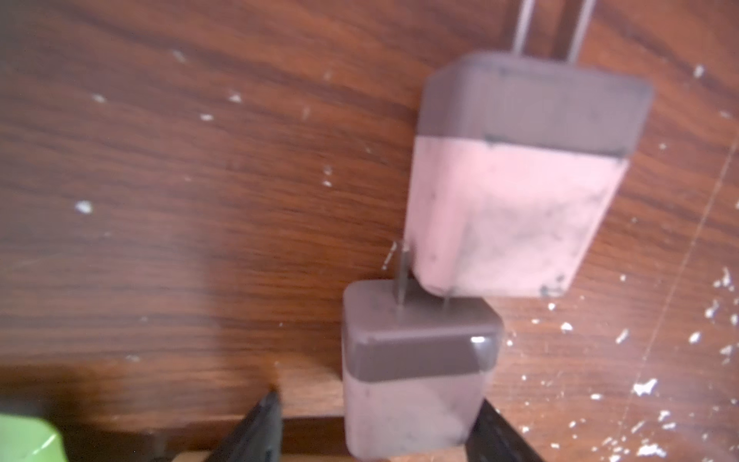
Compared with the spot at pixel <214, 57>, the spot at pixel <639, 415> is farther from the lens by 8.2 cm.
